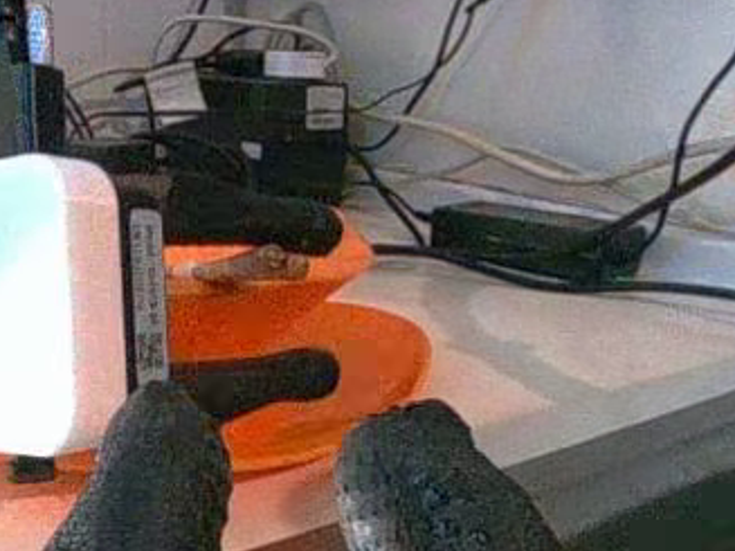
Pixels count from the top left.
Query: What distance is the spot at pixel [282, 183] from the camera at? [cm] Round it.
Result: Roughly 74 cm from the viewpoint.
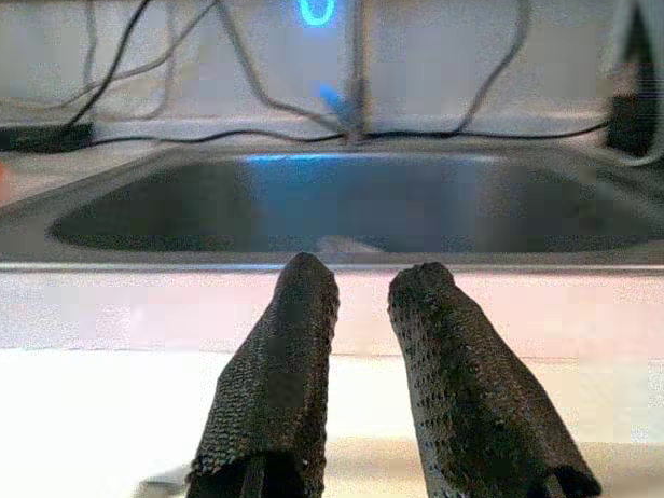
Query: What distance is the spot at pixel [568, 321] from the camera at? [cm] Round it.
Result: Roughly 16 cm from the viewpoint.
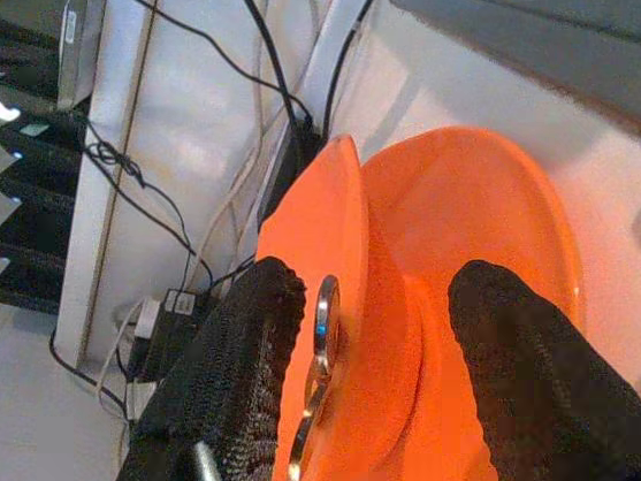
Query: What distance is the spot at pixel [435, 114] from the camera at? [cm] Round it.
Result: Roughly 26 cm from the viewpoint.
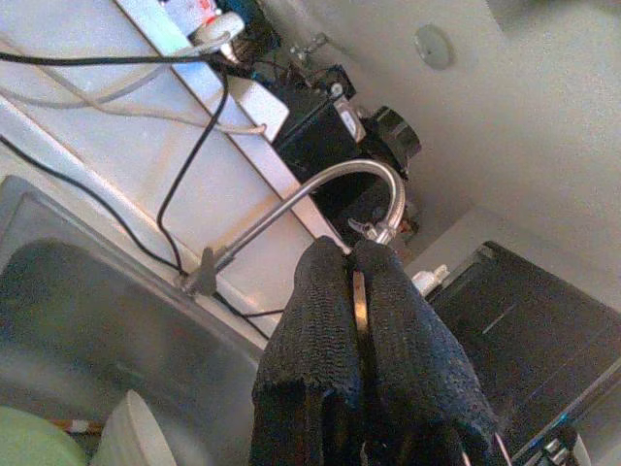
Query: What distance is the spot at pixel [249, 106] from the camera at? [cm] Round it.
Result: Roughly 51 cm from the viewpoint.
